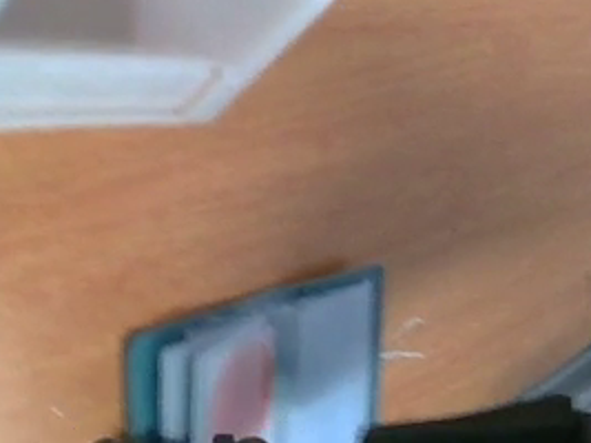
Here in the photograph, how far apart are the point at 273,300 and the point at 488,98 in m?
0.22

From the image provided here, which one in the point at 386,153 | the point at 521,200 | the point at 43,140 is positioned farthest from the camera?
the point at 521,200

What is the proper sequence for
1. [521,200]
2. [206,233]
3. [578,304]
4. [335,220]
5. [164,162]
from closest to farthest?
[164,162] → [206,233] → [335,220] → [521,200] → [578,304]

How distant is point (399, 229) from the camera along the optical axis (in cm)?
46.2

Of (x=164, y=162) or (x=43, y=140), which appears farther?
(x=164, y=162)

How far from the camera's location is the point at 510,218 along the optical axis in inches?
22.36

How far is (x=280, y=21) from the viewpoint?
0.26 m

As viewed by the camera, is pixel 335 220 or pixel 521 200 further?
pixel 521 200

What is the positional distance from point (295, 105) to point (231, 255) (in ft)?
0.24

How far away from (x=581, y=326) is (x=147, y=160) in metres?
0.48

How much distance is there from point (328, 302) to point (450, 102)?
0.15 m

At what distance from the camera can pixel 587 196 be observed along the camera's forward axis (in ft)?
2.21

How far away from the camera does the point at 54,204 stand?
280 millimetres

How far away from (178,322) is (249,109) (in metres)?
0.09

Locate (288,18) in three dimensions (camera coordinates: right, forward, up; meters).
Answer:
(-0.002, 0.257, 0.060)

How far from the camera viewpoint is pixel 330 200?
408 millimetres

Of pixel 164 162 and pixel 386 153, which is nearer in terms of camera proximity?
pixel 164 162

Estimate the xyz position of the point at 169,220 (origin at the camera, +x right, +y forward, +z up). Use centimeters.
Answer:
(-4.8, 32.4, 0.1)

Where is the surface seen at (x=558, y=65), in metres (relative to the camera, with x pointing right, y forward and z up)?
(0.172, 0.597, 0.104)

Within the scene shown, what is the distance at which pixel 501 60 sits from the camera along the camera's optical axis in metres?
0.53

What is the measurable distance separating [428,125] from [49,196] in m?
0.25

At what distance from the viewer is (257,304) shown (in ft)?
1.20

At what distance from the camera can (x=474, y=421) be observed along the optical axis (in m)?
0.33
